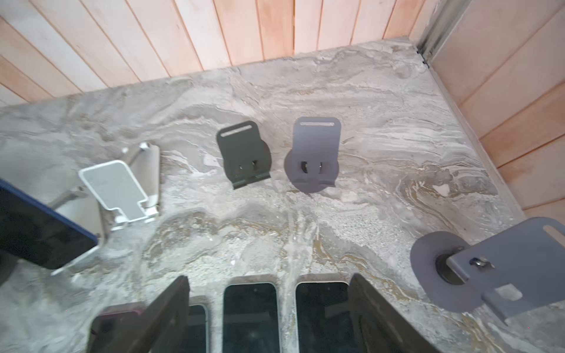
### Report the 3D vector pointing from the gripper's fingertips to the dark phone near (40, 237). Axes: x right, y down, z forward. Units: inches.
(-11.4, 1.1, 6.2)

